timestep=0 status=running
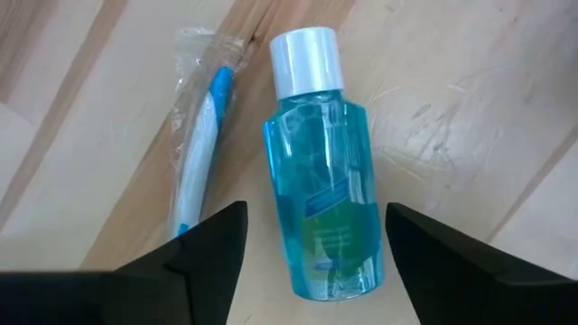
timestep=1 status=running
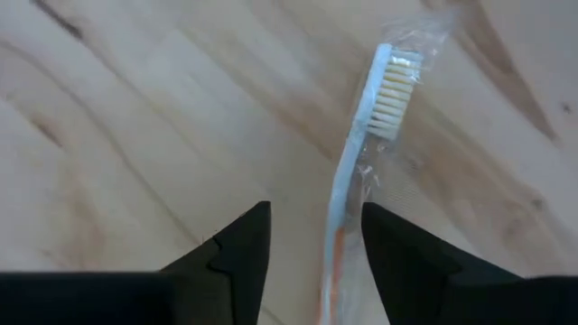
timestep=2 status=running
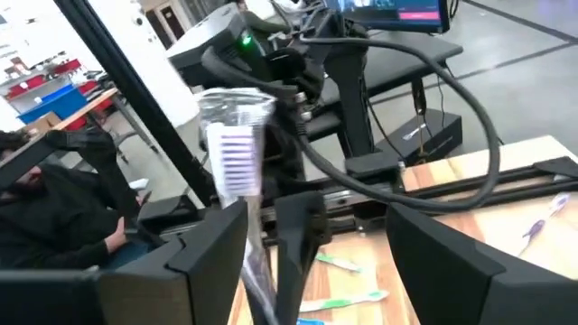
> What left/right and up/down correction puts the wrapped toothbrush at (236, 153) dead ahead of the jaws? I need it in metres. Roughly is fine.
left: 0.03, up: 0.02
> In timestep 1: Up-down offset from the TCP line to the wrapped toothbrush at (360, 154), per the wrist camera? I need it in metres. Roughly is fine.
up: 0.02
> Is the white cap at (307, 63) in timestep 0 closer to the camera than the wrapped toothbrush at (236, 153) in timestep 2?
Yep
